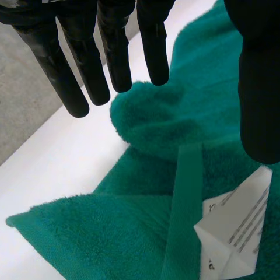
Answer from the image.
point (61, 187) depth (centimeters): 33.1
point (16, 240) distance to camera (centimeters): 30.6
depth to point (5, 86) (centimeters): 53.3
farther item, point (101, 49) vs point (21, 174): point (101, 49)
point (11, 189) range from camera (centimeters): 43.4
